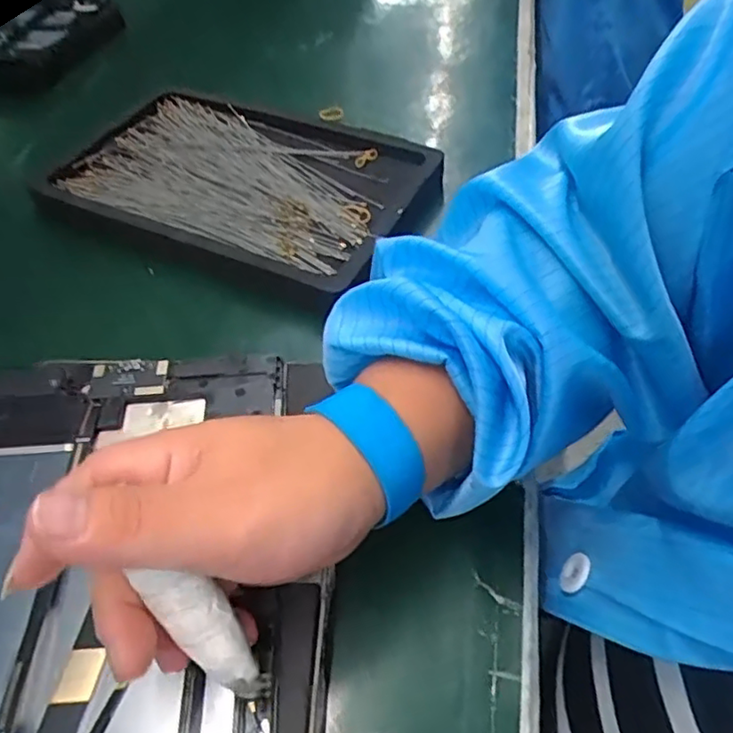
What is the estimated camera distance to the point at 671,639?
232mm

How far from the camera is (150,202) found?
0.407 meters

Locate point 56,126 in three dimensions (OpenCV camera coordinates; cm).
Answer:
(-29.7, -22.9, 59.7)

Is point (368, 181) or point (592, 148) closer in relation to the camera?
point (592, 148)

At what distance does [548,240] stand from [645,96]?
60 mm

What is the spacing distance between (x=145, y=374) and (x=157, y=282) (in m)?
0.104

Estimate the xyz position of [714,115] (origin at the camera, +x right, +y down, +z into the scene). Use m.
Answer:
(0.116, -0.084, 0.208)

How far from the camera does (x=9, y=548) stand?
0.253 m

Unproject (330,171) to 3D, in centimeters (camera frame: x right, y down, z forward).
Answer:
(-2.5, -13.6, 43.4)

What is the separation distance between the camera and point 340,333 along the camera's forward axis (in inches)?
9.30

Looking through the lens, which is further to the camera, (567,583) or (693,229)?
(567,583)

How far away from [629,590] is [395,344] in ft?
0.481

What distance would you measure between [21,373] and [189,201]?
0.160 m

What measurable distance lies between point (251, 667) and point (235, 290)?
22.3 cm

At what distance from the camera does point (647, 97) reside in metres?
0.221

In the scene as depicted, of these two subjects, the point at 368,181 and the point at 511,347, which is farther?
the point at 368,181

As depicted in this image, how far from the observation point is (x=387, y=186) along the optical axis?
416 millimetres

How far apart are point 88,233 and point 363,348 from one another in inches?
10.13

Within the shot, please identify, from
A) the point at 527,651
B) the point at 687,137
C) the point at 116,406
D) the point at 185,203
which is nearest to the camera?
the point at 687,137

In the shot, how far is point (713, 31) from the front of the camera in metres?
0.220

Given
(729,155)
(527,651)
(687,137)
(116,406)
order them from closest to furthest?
(729,155) < (687,137) < (527,651) < (116,406)

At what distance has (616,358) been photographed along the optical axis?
27.0 centimetres

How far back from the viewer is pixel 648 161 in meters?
0.227
